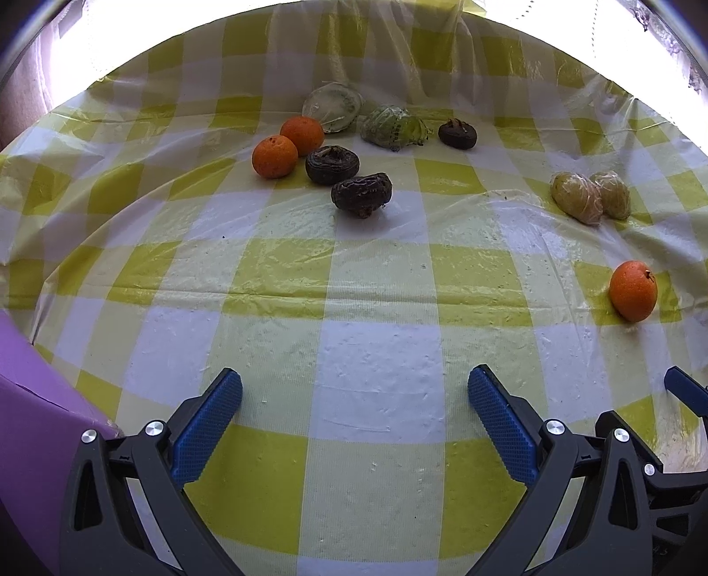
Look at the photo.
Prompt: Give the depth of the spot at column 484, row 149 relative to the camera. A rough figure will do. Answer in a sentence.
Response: It's about 24cm away.

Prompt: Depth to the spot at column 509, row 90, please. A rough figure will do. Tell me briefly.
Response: Estimated at 22cm.

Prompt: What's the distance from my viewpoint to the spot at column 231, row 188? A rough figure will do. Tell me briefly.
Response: 20cm.

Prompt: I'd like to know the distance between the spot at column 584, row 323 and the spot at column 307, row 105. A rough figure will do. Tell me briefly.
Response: Roughly 31cm.

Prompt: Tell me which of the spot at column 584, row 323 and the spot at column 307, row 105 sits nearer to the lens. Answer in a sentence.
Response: I'd say the spot at column 584, row 323.

